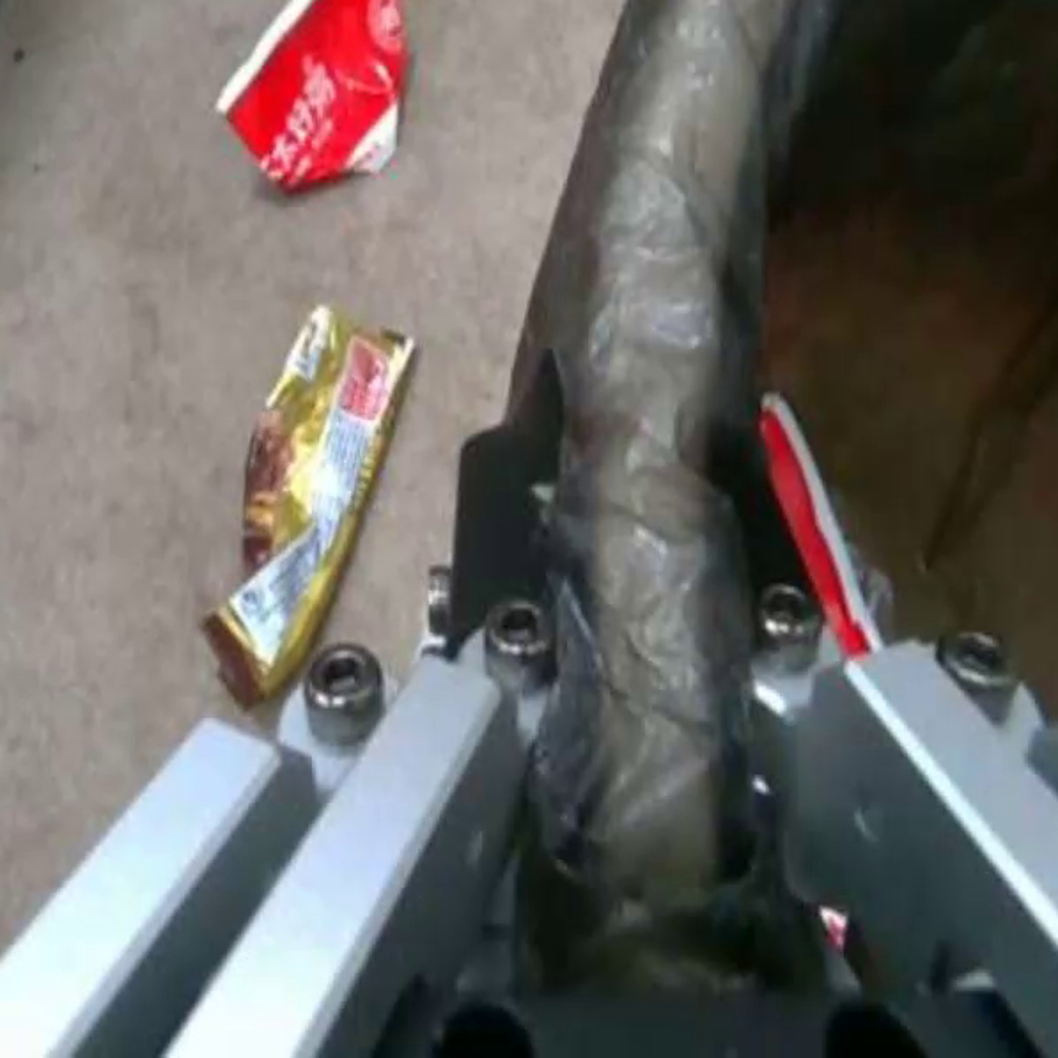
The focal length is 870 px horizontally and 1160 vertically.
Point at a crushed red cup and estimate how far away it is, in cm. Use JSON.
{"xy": [314, 98], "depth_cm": 60.5}
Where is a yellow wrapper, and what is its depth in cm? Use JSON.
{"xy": [325, 426], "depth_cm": 49.6}
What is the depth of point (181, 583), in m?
0.473
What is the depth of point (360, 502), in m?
0.489
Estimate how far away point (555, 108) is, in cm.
65.4
